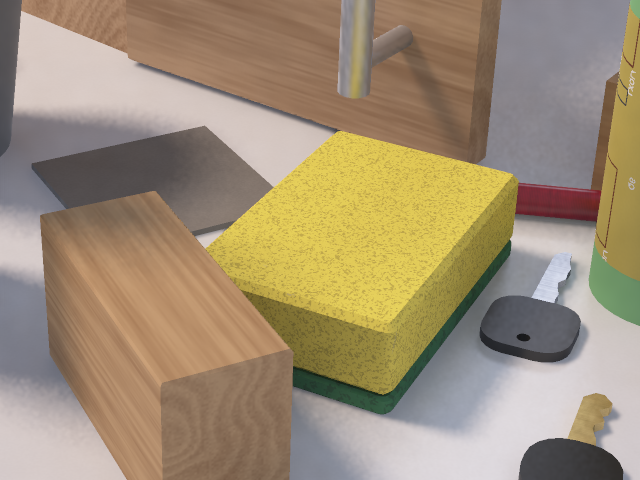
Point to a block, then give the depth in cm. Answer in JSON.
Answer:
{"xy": [164, 346], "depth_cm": 34.3}

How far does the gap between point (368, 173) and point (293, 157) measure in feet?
0.248

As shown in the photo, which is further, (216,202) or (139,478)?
(216,202)

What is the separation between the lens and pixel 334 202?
441 millimetres

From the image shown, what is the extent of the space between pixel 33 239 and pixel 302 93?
0.124 metres

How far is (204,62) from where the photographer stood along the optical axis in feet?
1.863

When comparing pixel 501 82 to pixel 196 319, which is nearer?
pixel 196 319

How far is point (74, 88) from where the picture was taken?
572mm

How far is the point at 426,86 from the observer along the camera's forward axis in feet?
1.679

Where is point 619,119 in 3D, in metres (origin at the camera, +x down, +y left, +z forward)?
(-0.035, -0.086, 0.425)

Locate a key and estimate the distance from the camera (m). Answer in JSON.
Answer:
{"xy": [534, 320], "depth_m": 0.436}

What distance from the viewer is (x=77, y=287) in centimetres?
37.6

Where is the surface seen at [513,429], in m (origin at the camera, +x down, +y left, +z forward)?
(0.051, -0.052, 0.397)

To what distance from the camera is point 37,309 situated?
0.439m

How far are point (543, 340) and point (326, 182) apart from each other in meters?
0.082

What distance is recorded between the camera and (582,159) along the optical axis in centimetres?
53.4

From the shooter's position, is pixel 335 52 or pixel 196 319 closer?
pixel 196 319

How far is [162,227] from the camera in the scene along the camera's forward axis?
0.390 m

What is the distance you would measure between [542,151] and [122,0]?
180 millimetres
